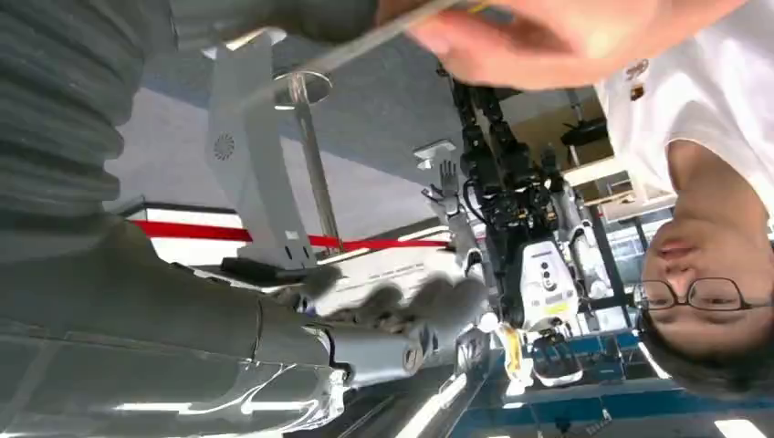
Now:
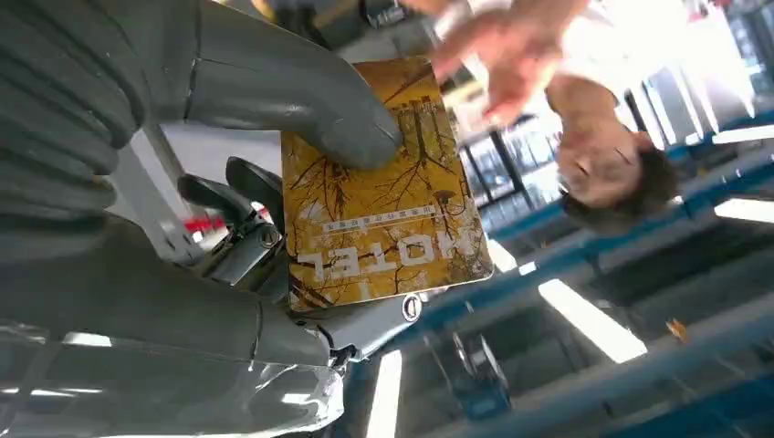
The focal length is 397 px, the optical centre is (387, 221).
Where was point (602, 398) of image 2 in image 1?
out of view
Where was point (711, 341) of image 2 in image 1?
out of view
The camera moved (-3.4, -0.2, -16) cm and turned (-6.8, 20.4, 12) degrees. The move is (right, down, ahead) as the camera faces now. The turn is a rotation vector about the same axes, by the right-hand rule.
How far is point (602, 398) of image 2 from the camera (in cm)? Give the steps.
Match in image 1: out of view, so can't triangulate
Estimated depth ≈ 215.3 cm
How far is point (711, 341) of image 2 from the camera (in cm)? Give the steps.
Match in image 1: out of view, so can't triangulate
Estimated depth ≈ 204.0 cm
